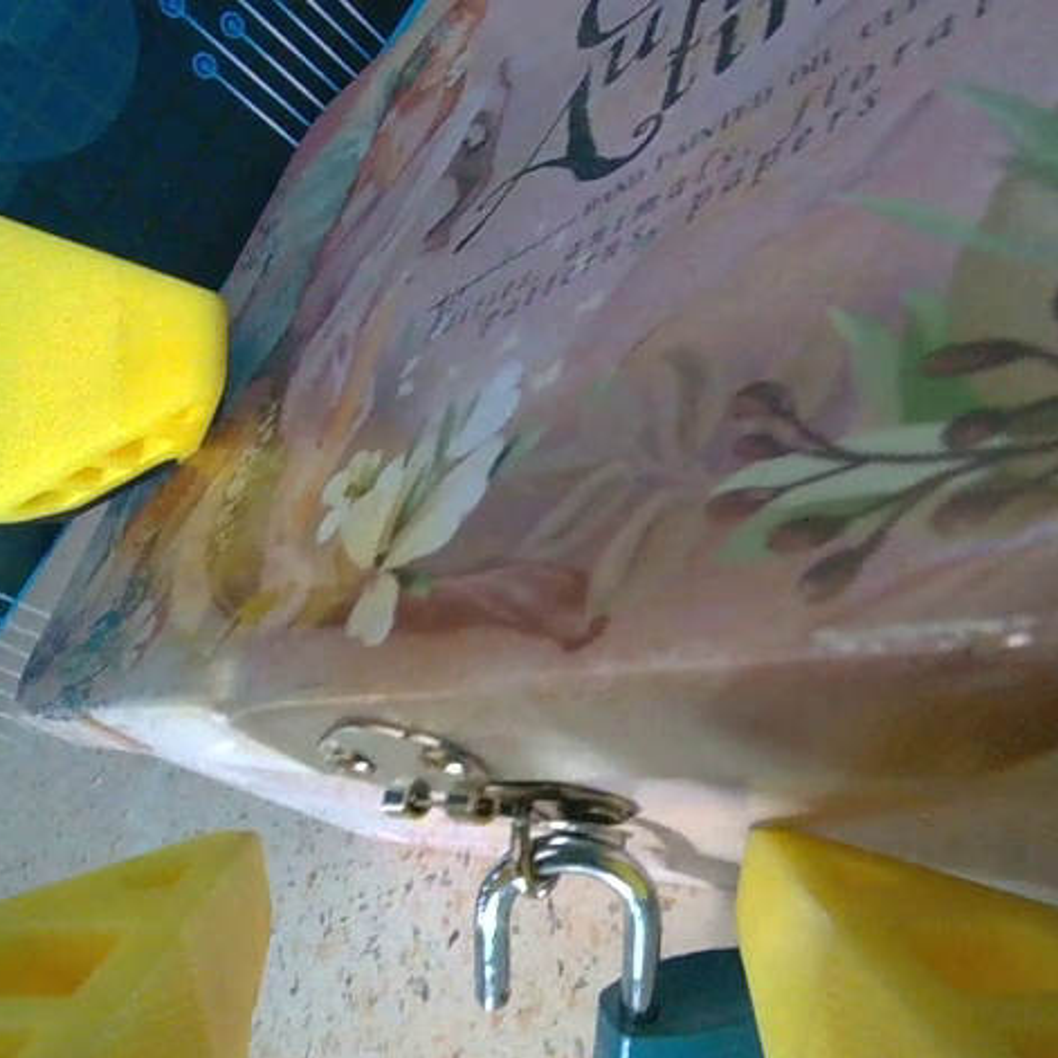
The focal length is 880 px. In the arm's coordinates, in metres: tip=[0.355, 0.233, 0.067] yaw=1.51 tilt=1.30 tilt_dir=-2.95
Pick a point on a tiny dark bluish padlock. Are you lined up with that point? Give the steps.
Tiny dark bluish padlock: at (697, 1032)
Going straight down, the gripper lands at: (636, 933)
Error right in the image ≈ -0.001 m
Error up in the image ≈ -0.008 m
Image right, in the arm's axes = (cos(yaw), sin(yaw)) = (cos(1.51), sin(1.51)) = (0.061, 0.998)
Image up, in the arm's axes = (-sin(yaw), cos(yaw)) = (-0.998, 0.061)
Move = error right · image right + error up · image up = -0.001 · (0.061, 0.998) + (-0.008) · (-0.998, 0.061) = (0.008, -0.001) m
Target = tip + move = (0.355, 0.233) + (0.008, -0.001) = (0.363, 0.232) m
Length of the move = √(0.008² + (-0.001)²) = 0.008 m
Lined up (within 0.02 m)? 0.008 < 0.02, so yes
